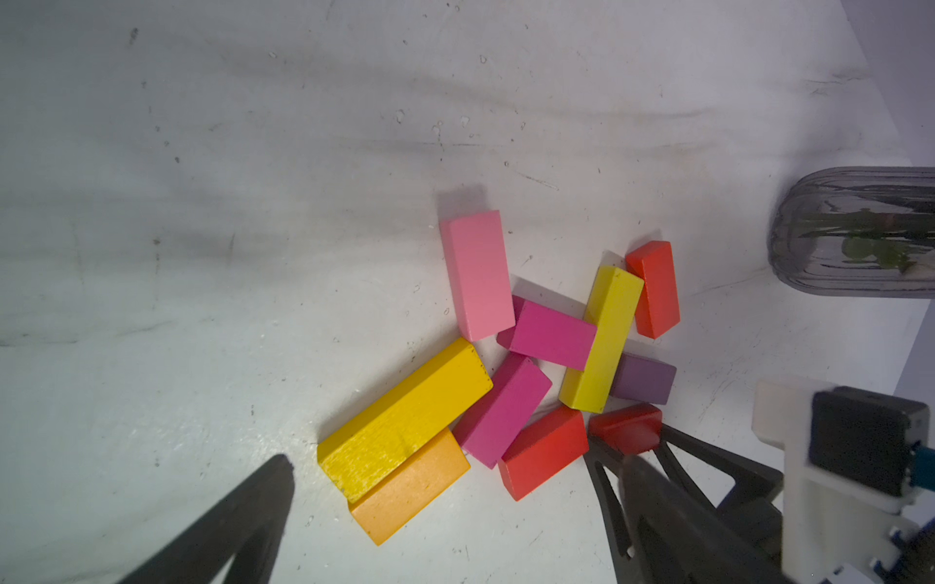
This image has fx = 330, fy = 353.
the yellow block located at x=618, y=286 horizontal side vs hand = right
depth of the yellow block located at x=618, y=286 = 20.8 cm
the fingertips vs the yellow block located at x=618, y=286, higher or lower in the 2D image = lower
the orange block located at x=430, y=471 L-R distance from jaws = 1.6 cm left
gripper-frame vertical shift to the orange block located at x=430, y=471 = 7.1 cm down
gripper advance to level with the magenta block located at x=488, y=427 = 6.8 cm
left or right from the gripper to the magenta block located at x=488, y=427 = right
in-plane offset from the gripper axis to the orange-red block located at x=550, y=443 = 5.6 cm right, 8.5 cm down
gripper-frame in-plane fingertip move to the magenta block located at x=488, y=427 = 1.6 cm right, 6.0 cm down
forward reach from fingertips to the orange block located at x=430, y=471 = 5.1 cm
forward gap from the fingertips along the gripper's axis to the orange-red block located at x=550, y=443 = 7.9 cm
